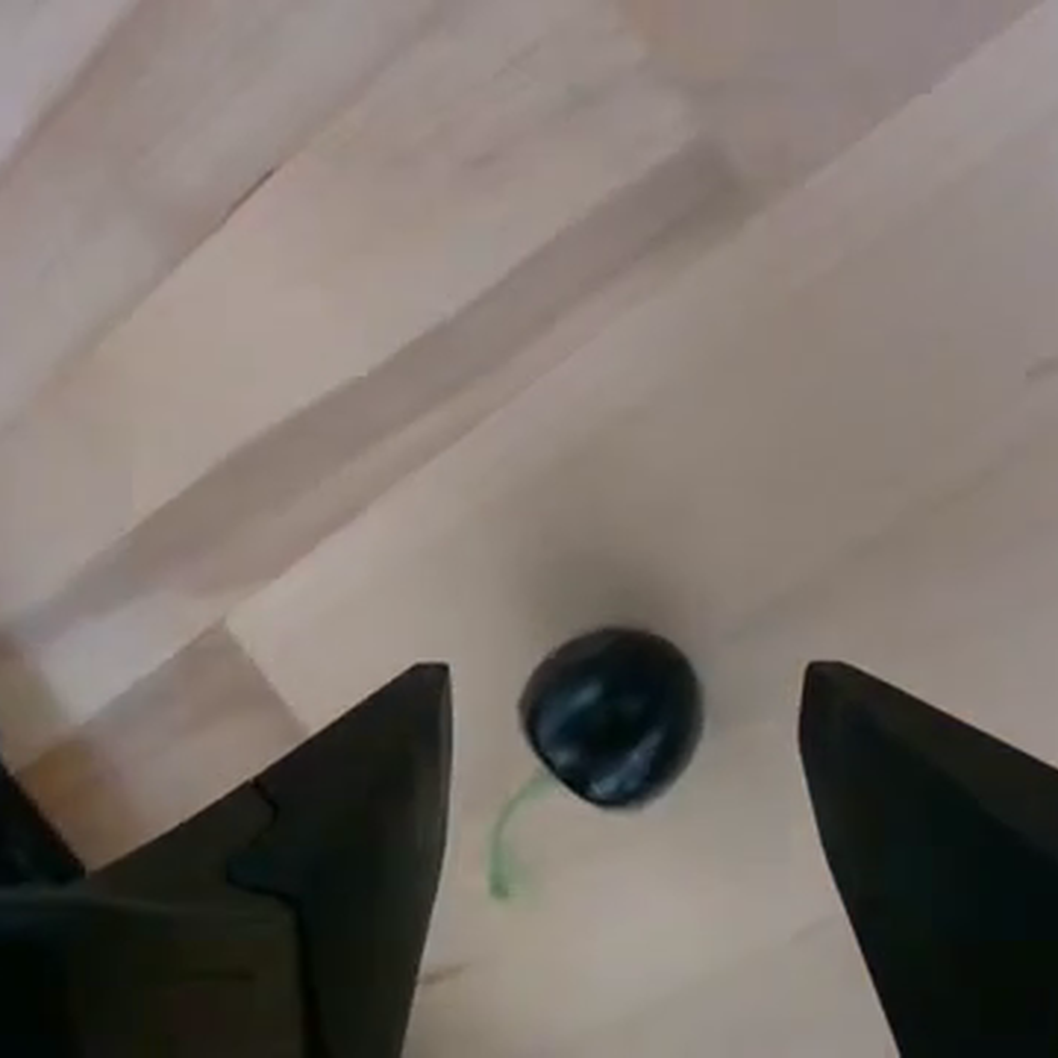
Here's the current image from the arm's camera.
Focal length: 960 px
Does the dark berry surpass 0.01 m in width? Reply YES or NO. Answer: YES
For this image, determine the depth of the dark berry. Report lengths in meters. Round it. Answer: 0.13
